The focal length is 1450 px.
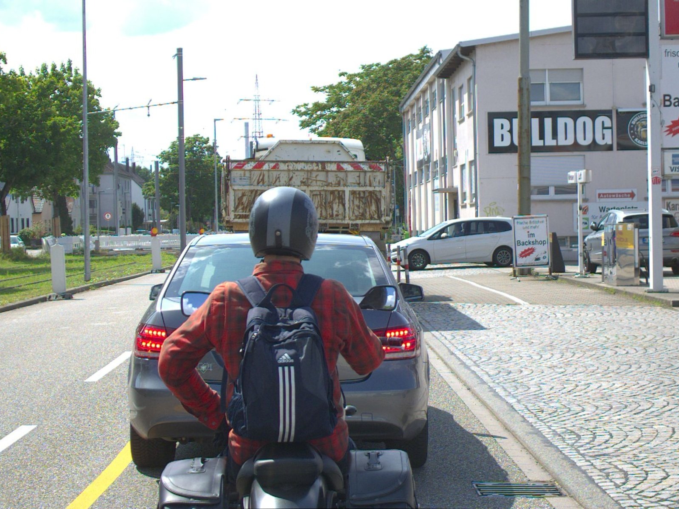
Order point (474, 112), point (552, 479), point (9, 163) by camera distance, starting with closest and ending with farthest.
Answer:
point (552, 479), point (474, 112), point (9, 163)

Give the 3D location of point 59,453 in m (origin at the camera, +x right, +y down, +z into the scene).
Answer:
(-1.89, 1.33, 9.80)

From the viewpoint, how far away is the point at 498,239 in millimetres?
46417

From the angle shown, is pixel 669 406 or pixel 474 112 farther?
pixel 474 112

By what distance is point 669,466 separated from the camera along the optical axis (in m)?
8.98

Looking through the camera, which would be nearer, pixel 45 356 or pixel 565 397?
pixel 565 397

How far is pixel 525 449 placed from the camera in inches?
400

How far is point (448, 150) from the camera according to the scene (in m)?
67.2

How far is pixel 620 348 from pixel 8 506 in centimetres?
1008

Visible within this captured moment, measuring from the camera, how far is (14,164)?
77.5 metres

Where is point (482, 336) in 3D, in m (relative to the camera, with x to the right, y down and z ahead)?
(1.88, 1.07, 19.11)

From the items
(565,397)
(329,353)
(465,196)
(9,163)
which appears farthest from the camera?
(9,163)

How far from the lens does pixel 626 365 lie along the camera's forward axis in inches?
581

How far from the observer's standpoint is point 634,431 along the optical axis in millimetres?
10388

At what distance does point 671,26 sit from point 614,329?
327 inches

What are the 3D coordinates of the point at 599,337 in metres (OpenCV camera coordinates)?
(3.22, 1.02, 18.01)

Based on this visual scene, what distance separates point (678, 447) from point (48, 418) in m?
4.91

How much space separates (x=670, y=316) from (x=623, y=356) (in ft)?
19.6

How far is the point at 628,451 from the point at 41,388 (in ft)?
20.4

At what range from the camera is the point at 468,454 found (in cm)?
989

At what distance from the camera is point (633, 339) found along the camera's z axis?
17674mm

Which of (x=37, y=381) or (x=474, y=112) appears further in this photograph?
(x=474, y=112)

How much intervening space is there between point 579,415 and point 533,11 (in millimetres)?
26494
